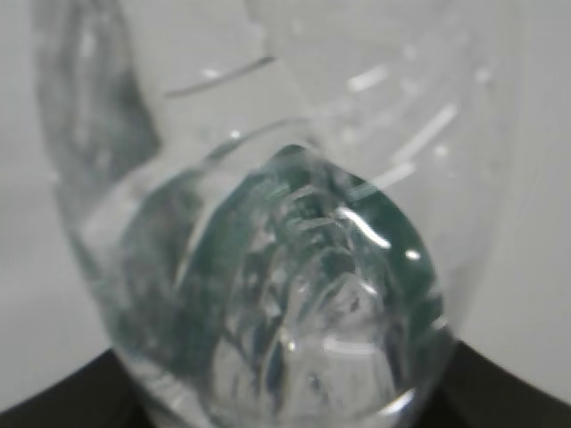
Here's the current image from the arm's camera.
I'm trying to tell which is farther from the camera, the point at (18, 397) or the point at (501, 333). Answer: Of the point at (18, 397) and the point at (501, 333), the more distant from the viewpoint is the point at (501, 333).
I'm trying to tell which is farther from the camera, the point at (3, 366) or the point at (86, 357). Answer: Of the point at (3, 366) and the point at (86, 357), the more distant from the viewpoint is the point at (86, 357).
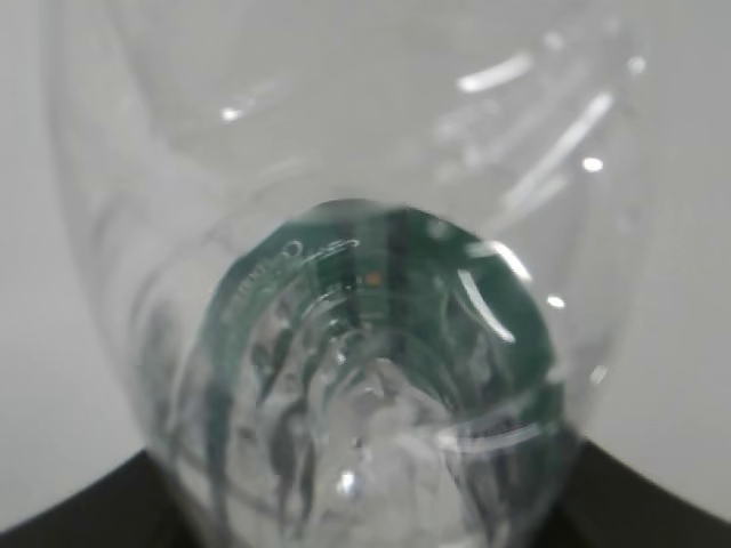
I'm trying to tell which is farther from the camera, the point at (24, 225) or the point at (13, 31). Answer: Of the point at (24, 225) and the point at (13, 31), the more distant from the viewpoint is the point at (13, 31).
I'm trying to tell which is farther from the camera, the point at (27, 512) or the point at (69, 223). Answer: Of the point at (27, 512) and the point at (69, 223), the more distant from the viewpoint is the point at (69, 223).
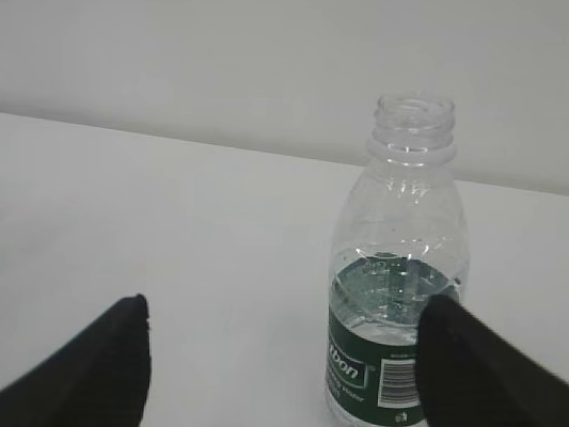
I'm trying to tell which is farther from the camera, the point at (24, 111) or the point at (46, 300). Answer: Of the point at (24, 111) and the point at (46, 300), the more distant from the viewpoint is the point at (24, 111).
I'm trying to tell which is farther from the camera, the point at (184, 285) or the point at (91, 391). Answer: Of the point at (184, 285) and the point at (91, 391), the more distant from the viewpoint is the point at (184, 285).
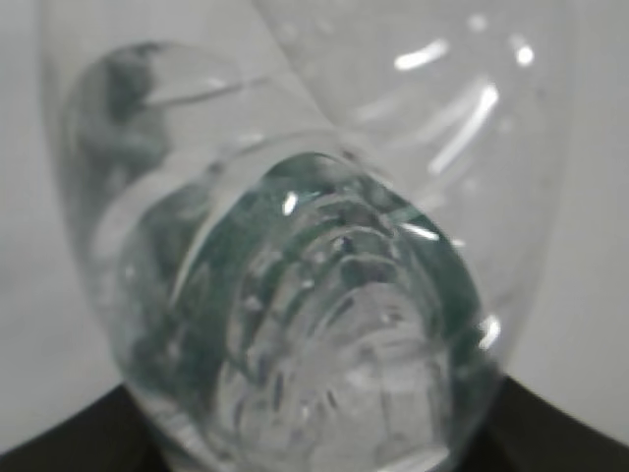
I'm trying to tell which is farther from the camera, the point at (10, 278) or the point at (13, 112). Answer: Of the point at (10, 278) and the point at (13, 112), the more distant from the viewpoint is the point at (13, 112).
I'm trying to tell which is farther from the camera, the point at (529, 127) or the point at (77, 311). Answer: Of the point at (529, 127) and the point at (77, 311), the more distant from the viewpoint is the point at (529, 127).
